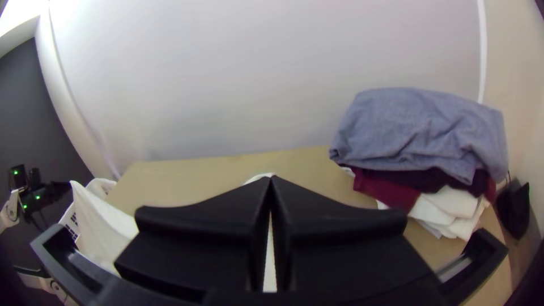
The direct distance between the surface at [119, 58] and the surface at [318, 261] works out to 806 millimeters.
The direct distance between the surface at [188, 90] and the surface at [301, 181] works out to 422 millimeters.
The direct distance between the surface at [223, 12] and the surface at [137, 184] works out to 662 millimeters.
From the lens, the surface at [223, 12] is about 414 millimeters away.
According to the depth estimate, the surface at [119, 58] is 517 millimeters from the camera.
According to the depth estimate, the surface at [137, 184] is 593 millimeters from the camera.
